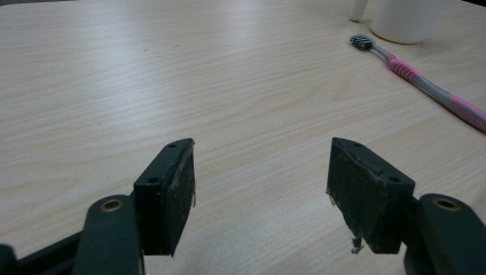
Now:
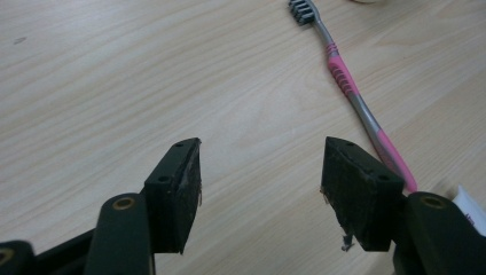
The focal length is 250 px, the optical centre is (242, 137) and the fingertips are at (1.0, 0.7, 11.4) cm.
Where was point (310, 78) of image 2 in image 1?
[378, 73]
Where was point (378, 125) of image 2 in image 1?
[447, 92]
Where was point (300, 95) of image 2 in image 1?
[373, 80]
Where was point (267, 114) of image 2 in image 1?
[350, 86]
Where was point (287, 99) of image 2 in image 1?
[364, 81]
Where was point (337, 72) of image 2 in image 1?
[400, 66]
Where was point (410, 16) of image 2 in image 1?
[445, 51]
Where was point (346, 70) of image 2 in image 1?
[408, 65]
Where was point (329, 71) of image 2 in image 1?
[391, 71]
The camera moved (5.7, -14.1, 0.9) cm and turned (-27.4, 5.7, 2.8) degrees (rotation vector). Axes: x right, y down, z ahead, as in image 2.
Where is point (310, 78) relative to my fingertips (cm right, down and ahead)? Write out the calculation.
Same point in image 1: (378, 73)
Lens distortion: small
With the camera's turn undone = (378, 73) rotated by (27.4, -5.7, -2.8) degrees = (374, -86)
Disparity in y = -86 − 78 = -164 px
Pixels from centre = -86 − 137 = -223 px
Depth = (focal length × move down − pixels from centre × move ahead) ÷ disparity = (250 × (-14.1) − (-223) × 0.9) ÷ (-164) = (-3525 − (-200.7)) ÷ (-164) = -3324.3 ÷ (-164) = 20.3 cm
Right of the camera = (x − centre x) × depth ÷ focal length = (310 − 242) × 20.3 ÷ 250 = 5.5 cm
Down from the camera = (y − centre y) × depth ÷ focal length = (78 − 137) × 20.3 ÷ 250 = -4.8 cm
From the fingertips = (right, down, depth) − fingertips = (5.5, -4.8, 20.3) − (1.0, 0.7, 11.4) = (4.5, -5.5, 8.9) cm
Between the fingers? no
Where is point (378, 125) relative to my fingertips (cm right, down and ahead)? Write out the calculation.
Same point in image 1: (447, 92)
Lens distortion: small
With the camera's turn undone = (447, 92) rotated by (27.4, -5.7, -2.8) degrees = (444, -57)
Disparity in y = -57 − 125 = -182 px
Pixels from centre = -57 − 137 = -194 px
Depth = (focal length × move down − pixels from centre × move ahead) ÷ disparity = (250 × (-14.1) − (-194) × 0.9) ÷ (-182) = (-3525 − (-174.6)) ÷ (-182) = -3350.4 ÷ (-182) = 18.4 cm
Right of the camera = (x − centre x) × depth ÷ focal length = (378 − 242) × 18.4 ÷ 250 = 10.0 cm
Down from the camera = (y − centre y) × depth ÷ focal length = (125 − 137) × 18.4 ÷ 250 = -0.9 cm
From the fingertips = (right, down, depth) − fingertips = (10.0, -0.9, 18.4) − (1.0, 0.7, 11.4) = (9.0, -1.6, 7.0) cm
Between the fingers? no
